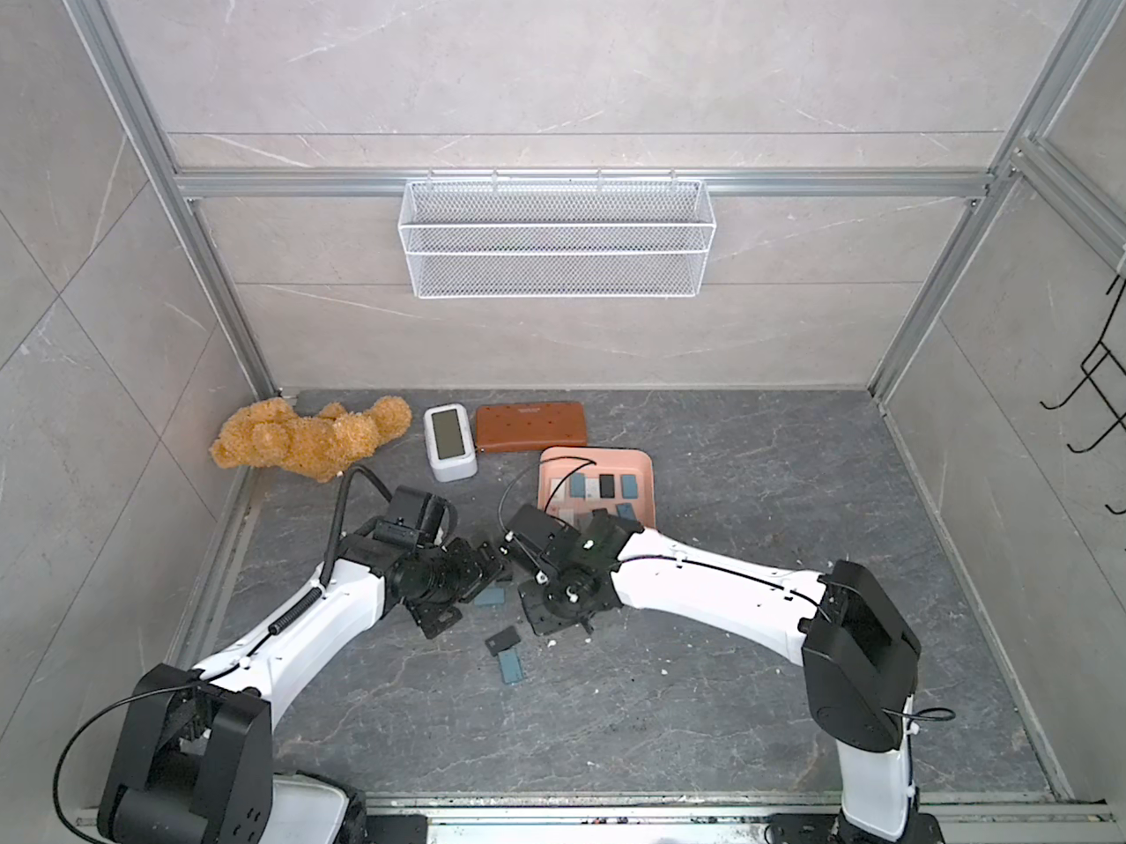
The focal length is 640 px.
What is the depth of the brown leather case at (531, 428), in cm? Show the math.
Endpoints: (474, 428), (588, 428)
True size ≈ 20.3 cm
Apparent size = 588 - 474 = 114 px
Distance = focal length * true size / apparent size = 640 * 20.3 / 114 = 114.0 cm
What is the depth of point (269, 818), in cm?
46.8
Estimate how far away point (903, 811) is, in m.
0.622
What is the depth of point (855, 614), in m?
0.535
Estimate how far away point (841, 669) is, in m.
0.463
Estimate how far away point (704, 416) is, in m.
1.203
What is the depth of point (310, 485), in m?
1.094
